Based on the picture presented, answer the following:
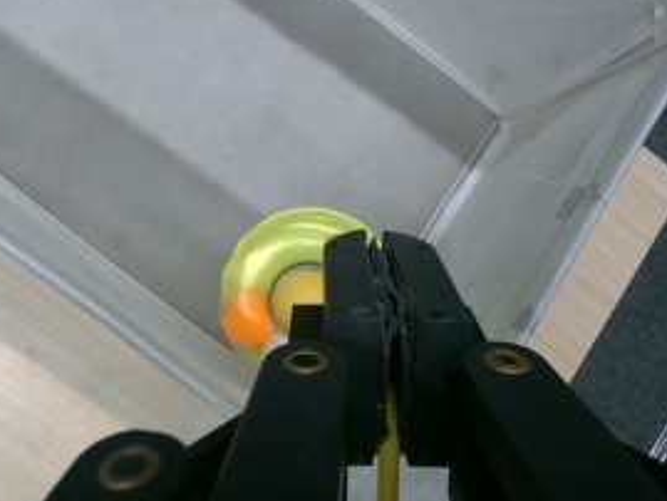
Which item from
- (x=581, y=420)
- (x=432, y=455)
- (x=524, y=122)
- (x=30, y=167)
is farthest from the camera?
(x=524, y=122)

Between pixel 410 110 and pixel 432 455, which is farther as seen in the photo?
pixel 410 110

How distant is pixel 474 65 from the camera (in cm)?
39.6

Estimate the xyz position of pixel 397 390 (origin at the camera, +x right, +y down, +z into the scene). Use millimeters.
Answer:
(10, 23, 88)

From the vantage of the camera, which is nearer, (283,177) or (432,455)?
(432,455)

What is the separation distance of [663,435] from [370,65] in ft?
3.726

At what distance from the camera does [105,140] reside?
0.373 m

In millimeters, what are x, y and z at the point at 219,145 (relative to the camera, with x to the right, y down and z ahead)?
(-82, -76, 386)

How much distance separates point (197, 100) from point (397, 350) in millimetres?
341

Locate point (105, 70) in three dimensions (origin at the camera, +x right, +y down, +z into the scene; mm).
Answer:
(-162, -128, 378)

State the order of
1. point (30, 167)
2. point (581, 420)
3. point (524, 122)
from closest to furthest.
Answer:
point (581, 420), point (30, 167), point (524, 122)

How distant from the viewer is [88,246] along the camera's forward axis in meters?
0.363

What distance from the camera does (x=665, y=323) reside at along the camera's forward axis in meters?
1.169

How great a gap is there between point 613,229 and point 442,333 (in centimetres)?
41.2

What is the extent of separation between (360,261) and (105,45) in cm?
35.2

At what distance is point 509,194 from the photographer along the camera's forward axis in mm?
325

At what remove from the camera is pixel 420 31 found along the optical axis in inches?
15.85

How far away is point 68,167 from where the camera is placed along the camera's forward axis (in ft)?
1.204

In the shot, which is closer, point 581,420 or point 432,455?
point 581,420

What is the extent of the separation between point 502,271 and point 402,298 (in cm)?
18.3

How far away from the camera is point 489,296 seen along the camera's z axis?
0.835ft

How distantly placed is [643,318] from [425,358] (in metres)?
1.270

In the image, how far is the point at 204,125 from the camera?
1.265 feet
